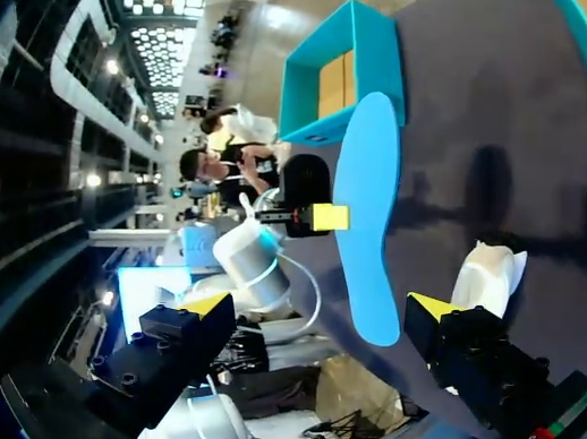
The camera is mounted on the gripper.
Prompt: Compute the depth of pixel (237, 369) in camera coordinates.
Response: 142.1 centimeters

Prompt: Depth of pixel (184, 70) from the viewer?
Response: 576.2 centimeters

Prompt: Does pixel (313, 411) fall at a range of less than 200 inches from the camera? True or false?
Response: true

